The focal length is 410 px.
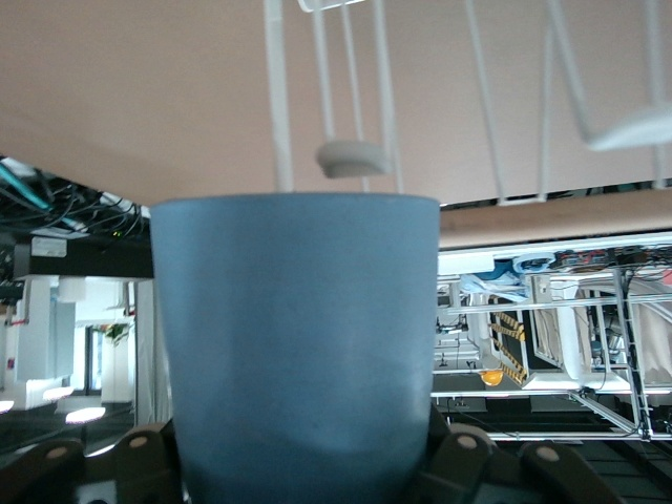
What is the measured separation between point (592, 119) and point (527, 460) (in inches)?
19.26

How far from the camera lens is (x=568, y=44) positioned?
0.315 meters

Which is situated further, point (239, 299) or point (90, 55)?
point (90, 55)

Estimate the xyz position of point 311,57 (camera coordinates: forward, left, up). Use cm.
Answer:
(32.5, 2.2, 16.0)

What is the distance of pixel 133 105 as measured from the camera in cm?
38.1

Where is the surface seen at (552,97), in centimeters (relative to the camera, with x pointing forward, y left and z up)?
(41.4, -21.9, 16.3)

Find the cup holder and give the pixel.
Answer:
(353, 160)

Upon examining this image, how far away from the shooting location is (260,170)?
0.575 meters

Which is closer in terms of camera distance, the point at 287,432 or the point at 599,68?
the point at 287,432

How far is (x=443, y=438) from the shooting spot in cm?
11.9

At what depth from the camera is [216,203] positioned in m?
0.087

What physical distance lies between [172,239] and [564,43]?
13.52 inches

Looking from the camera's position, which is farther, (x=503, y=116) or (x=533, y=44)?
(x=503, y=116)

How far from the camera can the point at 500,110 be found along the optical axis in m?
0.436

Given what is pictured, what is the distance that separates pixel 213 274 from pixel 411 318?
0.158 feet

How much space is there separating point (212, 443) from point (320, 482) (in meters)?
0.027

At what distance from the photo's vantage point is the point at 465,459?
10.2 centimetres

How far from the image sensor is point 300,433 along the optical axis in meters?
0.092
